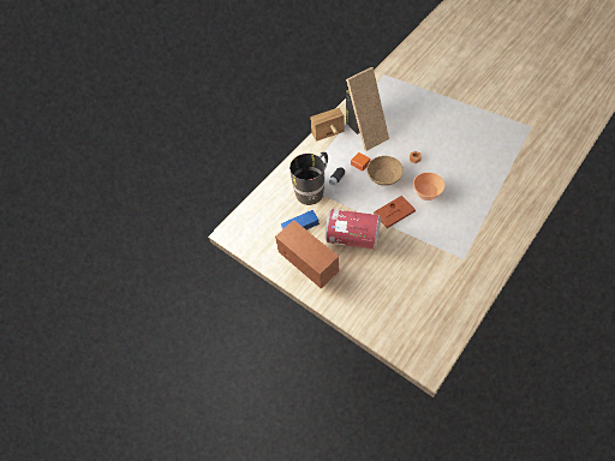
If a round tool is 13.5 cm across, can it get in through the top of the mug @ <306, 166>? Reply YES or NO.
NO.
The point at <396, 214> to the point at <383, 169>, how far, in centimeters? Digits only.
13.1
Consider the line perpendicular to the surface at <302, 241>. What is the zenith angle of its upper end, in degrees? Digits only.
0
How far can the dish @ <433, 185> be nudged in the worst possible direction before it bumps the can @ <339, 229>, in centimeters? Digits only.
11.5
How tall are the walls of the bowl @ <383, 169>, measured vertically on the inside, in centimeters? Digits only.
2.6
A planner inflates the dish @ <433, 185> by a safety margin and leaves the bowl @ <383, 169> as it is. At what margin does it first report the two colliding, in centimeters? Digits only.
3.0
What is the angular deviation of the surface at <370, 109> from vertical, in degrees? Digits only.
26
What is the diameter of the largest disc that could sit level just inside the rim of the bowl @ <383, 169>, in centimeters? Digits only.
8.0
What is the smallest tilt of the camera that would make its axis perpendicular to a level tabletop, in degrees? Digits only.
32
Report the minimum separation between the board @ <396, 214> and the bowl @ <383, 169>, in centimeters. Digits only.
3.2
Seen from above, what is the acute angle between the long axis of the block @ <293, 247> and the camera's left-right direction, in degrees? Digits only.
45
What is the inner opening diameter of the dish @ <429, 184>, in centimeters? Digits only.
6.7
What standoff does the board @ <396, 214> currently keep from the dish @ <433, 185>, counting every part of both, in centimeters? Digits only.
2.7
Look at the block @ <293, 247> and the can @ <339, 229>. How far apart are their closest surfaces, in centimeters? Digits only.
2.3
